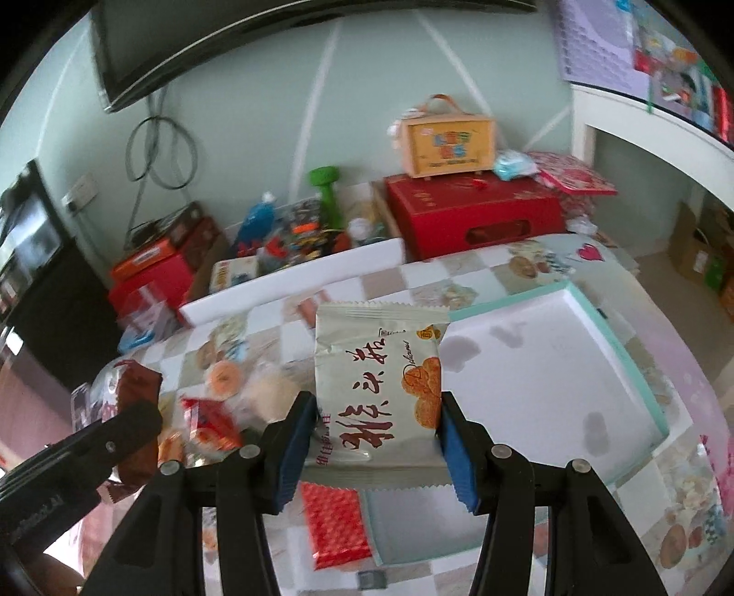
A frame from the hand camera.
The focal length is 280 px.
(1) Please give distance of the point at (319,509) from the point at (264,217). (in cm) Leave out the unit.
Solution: 58
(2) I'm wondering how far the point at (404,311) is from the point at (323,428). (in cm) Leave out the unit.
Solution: 7
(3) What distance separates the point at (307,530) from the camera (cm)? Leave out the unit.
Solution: 20
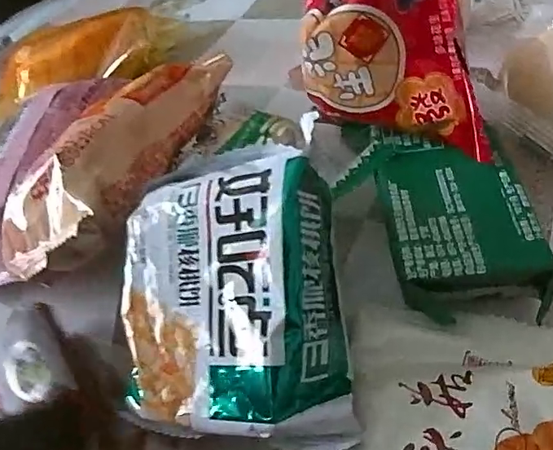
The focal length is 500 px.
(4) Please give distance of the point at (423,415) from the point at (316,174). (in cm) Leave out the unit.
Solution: 6
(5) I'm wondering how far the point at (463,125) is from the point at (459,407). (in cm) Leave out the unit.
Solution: 8
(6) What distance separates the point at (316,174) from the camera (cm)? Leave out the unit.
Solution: 11
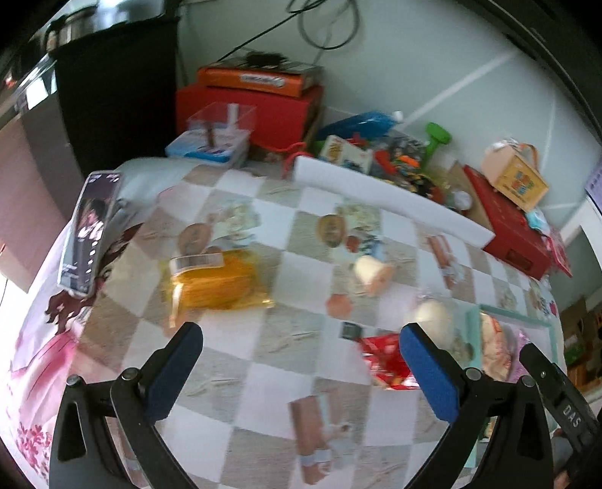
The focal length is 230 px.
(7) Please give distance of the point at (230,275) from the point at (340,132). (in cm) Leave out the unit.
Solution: 47
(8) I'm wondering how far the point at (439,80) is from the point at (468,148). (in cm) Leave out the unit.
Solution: 22
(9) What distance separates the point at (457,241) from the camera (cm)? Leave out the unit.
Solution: 35
